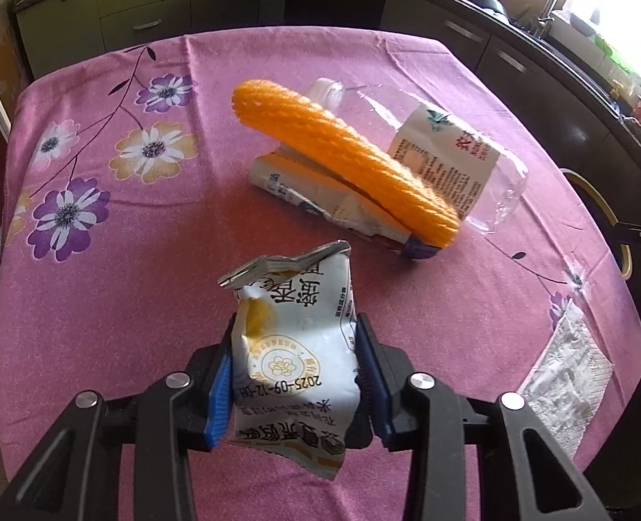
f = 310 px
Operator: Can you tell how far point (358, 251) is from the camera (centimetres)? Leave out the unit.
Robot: 18.9
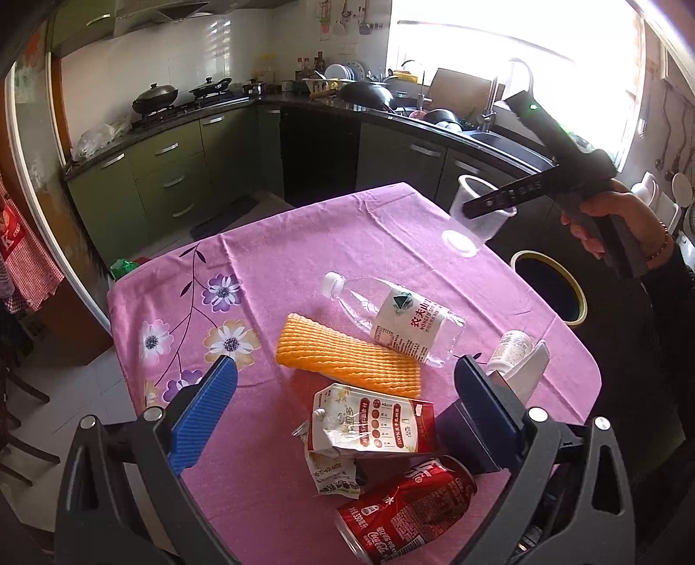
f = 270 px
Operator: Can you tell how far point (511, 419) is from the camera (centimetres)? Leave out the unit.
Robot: 6.5
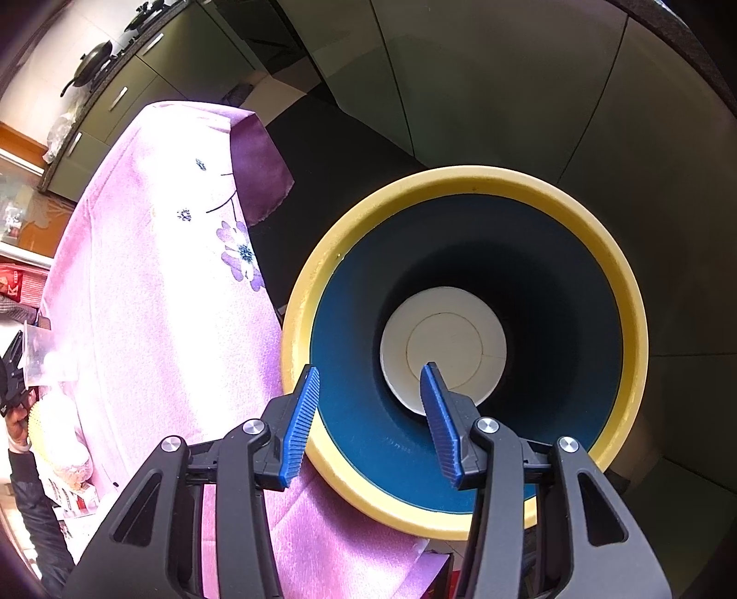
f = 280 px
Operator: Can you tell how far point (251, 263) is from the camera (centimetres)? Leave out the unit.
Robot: 20.5
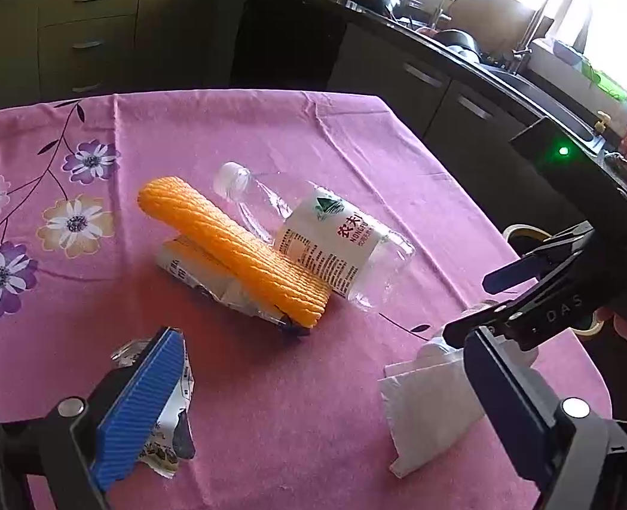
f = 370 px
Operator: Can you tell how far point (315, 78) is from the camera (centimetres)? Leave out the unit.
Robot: 114.1
